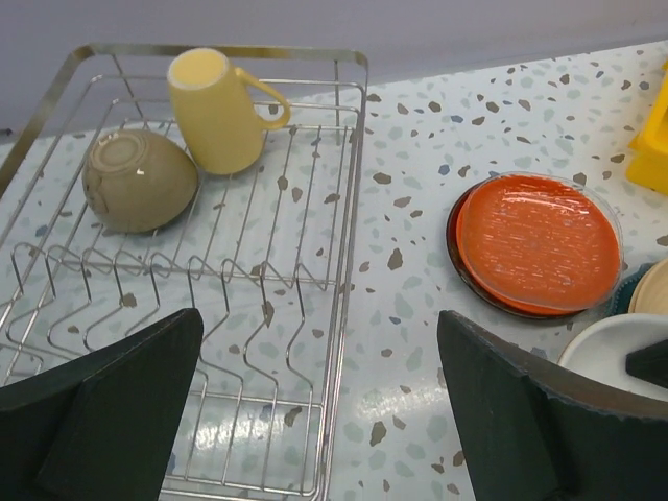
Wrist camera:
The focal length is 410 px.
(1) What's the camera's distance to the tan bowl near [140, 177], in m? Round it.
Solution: 0.38 metres
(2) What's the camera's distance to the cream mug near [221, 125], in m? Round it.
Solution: 0.39 metres
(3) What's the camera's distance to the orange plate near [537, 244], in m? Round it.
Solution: 0.39 metres
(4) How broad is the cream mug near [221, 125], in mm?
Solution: 113 millimetres
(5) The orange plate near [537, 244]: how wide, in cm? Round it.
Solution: 15 centimetres
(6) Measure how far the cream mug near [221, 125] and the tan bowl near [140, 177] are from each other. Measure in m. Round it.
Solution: 0.09 metres
